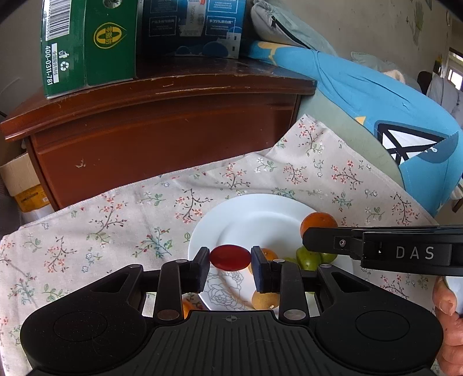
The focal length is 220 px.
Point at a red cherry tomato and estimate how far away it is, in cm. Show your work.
Pixel: (229, 257)
Edge pixels: (230, 244), (230, 271)
Apparent span = 271 - 244 = 27 px
Real span ≈ 1.9 cm
Distance from the camera = focal length · real span / apparent span = 220 · 1.9 / 27 = 15.5 cm
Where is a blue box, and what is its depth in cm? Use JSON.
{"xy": [176, 28], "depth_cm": 35.8}
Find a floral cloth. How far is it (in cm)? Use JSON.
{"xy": [143, 222], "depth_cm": 26.9}
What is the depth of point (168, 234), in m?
0.26
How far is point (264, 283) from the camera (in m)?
0.10
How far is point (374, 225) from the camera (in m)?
0.30
